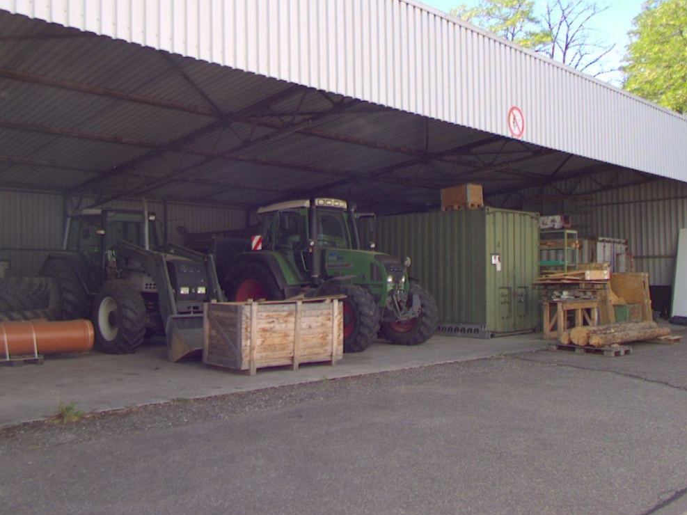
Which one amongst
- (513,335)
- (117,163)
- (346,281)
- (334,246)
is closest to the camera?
(346,281)

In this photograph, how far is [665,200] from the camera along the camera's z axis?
2399cm

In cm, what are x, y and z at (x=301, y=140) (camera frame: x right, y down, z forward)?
(-118, -306, 1883)

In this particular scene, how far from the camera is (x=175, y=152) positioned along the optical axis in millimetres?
18709

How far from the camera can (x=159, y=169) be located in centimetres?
2042

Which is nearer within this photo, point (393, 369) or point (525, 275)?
point (393, 369)

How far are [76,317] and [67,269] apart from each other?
36.9 inches

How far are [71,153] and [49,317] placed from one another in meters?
7.17

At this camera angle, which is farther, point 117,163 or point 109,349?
point 117,163

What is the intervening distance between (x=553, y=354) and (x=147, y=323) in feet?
23.7

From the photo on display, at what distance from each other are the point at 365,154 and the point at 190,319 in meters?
10.9

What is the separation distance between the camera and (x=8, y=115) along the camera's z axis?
14354 mm

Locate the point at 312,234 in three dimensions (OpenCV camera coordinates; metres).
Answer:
(-0.65, -0.43, 13.61)

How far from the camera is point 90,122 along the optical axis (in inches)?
605

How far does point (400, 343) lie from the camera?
14.0 meters

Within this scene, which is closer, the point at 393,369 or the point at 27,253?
the point at 393,369

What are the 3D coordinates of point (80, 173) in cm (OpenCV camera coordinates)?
(-785, -242, 1993)

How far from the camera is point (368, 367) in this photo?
1027 cm

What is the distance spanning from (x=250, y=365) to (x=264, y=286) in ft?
15.5

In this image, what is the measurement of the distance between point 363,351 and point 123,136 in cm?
844

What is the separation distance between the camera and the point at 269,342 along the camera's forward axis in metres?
9.80

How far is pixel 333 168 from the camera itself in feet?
72.8

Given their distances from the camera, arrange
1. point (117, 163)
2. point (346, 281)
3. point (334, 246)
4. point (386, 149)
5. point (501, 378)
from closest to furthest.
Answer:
point (501, 378) → point (346, 281) → point (334, 246) → point (117, 163) → point (386, 149)
